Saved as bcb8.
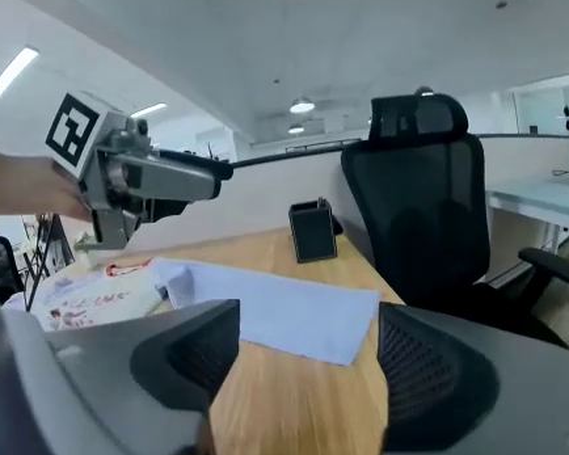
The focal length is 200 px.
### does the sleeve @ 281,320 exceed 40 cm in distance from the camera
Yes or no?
No

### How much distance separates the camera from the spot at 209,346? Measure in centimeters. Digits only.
7.0

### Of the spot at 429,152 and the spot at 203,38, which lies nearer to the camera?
spot at 429,152

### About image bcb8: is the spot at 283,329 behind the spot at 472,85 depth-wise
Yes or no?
No

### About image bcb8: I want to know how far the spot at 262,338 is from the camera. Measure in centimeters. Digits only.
24.9

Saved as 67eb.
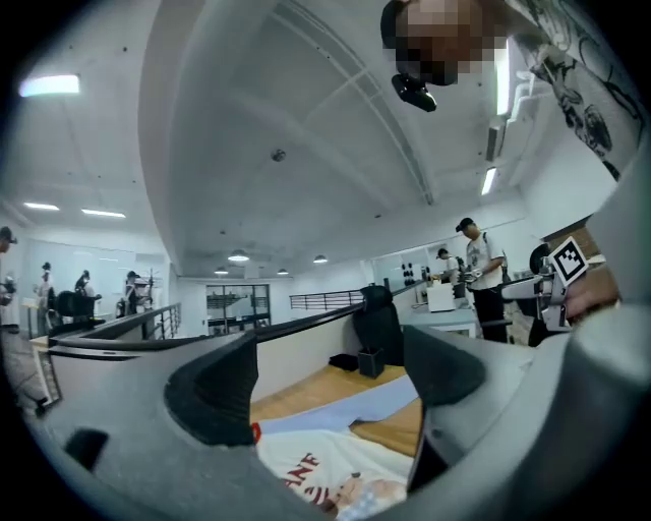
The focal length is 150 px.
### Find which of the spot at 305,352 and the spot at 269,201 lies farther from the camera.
spot at 269,201

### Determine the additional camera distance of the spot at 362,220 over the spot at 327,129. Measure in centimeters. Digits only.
341.3

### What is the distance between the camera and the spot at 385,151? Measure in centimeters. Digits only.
263.4

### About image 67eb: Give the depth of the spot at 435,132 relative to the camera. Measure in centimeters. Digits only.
196.8

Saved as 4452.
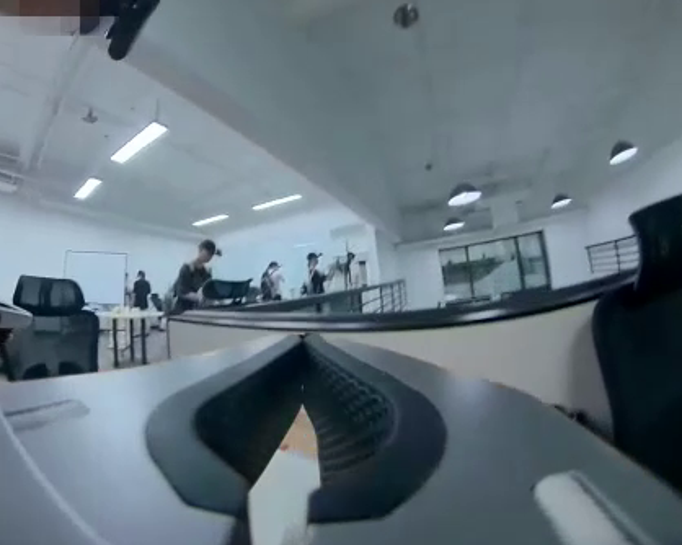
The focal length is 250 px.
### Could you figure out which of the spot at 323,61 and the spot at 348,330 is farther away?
spot at 323,61

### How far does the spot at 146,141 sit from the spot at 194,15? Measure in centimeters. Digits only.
205.2

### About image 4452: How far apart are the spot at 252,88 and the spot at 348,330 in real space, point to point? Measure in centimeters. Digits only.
156.0

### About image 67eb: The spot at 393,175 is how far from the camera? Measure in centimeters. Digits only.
337.5

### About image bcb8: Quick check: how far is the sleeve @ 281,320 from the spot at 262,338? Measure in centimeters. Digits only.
3.9

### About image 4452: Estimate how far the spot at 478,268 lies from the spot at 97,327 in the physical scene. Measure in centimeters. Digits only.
690.8

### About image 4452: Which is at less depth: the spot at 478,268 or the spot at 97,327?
spot at 97,327

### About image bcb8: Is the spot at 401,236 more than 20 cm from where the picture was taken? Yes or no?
Yes

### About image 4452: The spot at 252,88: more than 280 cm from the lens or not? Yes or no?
No

